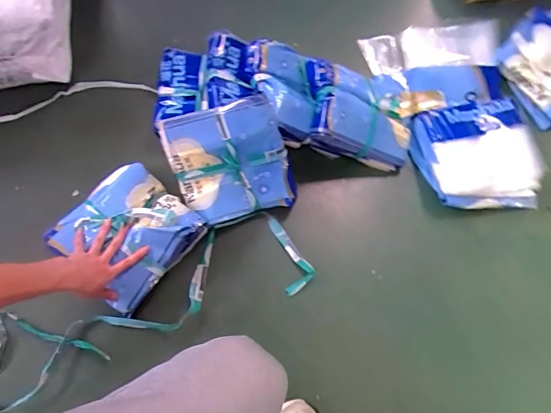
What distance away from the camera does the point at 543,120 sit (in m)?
1.048

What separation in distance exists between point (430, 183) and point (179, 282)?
0.565m

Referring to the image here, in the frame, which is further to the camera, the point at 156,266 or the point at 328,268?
the point at 328,268

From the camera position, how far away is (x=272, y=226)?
845 millimetres

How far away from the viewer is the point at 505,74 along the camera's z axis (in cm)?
104.3

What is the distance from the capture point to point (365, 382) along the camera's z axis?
77.8 cm

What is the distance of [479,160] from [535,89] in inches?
11.81

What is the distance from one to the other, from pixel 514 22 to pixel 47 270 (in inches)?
48.07

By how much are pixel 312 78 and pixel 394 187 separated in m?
0.295

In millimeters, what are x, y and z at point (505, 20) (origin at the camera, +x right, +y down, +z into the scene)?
(590, -479, 1116)

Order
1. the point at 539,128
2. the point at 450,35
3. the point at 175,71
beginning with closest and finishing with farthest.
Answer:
the point at 175,71
the point at 539,128
the point at 450,35

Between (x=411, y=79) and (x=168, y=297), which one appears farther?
(x=411, y=79)

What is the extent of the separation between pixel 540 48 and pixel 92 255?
45.37 inches

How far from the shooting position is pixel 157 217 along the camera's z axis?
0.749 meters

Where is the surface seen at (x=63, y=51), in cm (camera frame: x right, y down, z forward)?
(-45.2, -33.1, 86.8)

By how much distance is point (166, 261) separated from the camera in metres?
0.749

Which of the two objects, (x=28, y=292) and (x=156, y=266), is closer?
(x=28, y=292)

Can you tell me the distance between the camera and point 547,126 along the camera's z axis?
40.59 inches

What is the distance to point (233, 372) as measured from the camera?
18.51 inches

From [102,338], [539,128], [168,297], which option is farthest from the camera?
[539,128]

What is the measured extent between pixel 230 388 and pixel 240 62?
648 mm

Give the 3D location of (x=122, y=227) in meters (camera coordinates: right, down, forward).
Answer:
(-0.282, 0.039, 0.755)

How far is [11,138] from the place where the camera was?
0.897m
